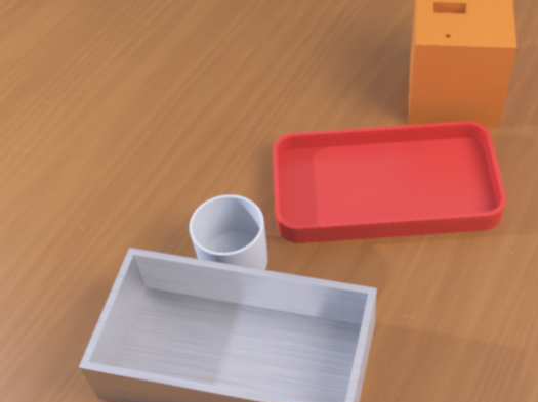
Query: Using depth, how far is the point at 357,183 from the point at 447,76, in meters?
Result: 0.10 metres
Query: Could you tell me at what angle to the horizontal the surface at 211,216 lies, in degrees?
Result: 89 deg
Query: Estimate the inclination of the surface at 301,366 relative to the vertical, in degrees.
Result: 90 deg
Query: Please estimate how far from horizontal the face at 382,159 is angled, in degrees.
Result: 0 deg
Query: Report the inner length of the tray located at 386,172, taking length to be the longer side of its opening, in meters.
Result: 0.15 metres
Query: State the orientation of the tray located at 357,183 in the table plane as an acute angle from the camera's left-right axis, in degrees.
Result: 1 deg
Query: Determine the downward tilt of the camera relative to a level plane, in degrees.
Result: 52 deg
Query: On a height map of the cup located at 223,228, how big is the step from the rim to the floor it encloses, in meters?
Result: 0.04 metres
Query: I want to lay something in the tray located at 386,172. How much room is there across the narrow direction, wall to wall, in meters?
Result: 0.08 metres
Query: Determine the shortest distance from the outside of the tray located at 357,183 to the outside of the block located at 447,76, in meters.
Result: 0.01 metres
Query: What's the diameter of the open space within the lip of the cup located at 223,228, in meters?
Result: 0.04 metres
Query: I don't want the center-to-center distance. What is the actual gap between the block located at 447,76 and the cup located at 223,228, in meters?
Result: 0.15 metres
